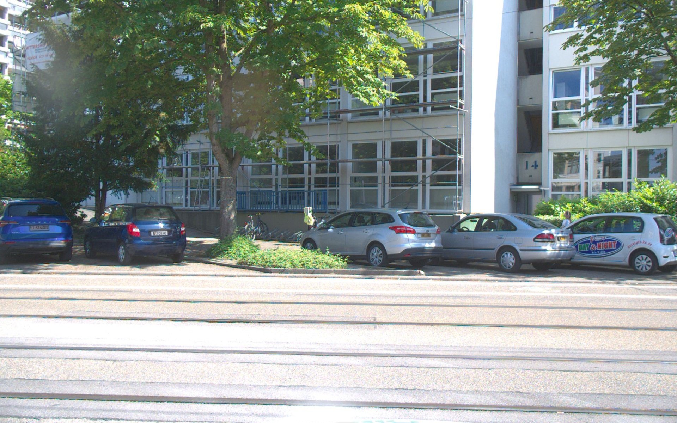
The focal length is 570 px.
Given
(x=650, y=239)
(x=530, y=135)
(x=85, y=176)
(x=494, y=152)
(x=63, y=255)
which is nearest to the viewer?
(x=650, y=239)

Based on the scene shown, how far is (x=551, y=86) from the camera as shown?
27.4 metres

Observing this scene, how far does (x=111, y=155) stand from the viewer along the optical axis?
18991 mm

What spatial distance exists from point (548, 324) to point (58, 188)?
59.4 feet

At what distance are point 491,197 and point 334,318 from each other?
725 inches

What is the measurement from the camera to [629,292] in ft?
33.7

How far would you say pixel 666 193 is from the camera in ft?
67.9

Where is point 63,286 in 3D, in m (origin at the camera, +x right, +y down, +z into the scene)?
(-5.27, 1.40, 10.69)

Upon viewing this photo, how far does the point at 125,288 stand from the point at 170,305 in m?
2.41

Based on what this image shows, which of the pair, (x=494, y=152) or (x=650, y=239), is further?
(x=494, y=152)

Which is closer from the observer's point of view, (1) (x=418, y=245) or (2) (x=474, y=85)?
(1) (x=418, y=245)

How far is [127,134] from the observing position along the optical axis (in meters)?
19.7

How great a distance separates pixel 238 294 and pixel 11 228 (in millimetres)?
7566

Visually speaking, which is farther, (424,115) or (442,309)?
(424,115)

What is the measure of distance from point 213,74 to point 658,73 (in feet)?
43.3

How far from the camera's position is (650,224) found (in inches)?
543

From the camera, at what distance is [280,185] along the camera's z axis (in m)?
25.5

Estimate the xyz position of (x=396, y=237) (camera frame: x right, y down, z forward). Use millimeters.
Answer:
(1271, 669, 13837)

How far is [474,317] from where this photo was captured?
7609mm

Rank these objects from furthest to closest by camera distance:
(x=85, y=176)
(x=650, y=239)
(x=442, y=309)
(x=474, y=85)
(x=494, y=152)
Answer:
1. (x=494, y=152)
2. (x=474, y=85)
3. (x=85, y=176)
4. (x=650, y=239)
5. (x=442, y=309)

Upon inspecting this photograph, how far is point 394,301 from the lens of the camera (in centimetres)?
903

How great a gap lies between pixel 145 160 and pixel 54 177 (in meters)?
3.03

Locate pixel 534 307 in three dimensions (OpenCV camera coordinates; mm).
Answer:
(2804, 1400, 8379)
